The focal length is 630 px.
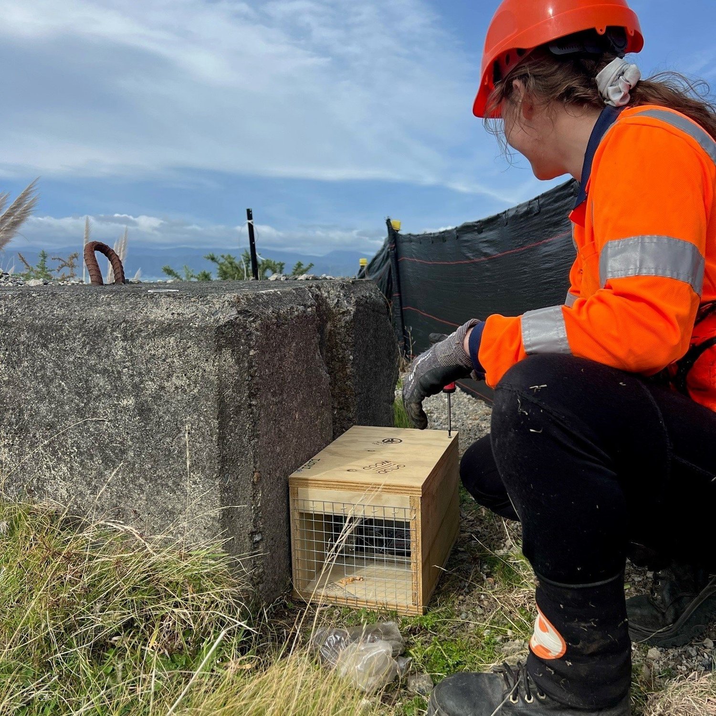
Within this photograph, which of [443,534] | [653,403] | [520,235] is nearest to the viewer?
[653,403]

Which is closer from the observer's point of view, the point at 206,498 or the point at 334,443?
the point at 206,498

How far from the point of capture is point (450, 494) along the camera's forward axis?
7.85 feet

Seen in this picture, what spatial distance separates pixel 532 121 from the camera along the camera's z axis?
1.65 meters

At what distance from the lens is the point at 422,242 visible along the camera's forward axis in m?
6.73

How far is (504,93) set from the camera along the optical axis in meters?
1.70

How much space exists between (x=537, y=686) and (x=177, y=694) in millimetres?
859

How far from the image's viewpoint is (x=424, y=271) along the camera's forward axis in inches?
268

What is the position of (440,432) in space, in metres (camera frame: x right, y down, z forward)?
(0.33, 0.30, 2.50)

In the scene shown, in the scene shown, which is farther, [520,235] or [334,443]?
[520,235]

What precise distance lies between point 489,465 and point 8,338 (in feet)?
5.31

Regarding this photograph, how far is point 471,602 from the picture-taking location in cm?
212

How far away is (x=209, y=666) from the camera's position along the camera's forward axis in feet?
5.35

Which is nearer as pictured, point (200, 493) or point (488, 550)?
point (200, 493)

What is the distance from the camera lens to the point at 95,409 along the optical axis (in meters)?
1.94

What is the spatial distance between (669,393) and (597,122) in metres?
0.67

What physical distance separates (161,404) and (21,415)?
0.57 m

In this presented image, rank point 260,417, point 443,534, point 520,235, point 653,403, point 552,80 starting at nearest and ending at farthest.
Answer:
point 653,403 < point 552,80 < point 260,417 < point 443,534 < point 520,235

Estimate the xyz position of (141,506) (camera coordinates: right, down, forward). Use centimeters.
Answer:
(-67, 46, 195)

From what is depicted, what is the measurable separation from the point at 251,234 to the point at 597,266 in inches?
157

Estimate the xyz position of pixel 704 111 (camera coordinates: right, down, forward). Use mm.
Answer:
(825, -586, 1502)

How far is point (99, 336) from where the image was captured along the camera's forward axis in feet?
6.22

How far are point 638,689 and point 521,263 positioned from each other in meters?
3.26
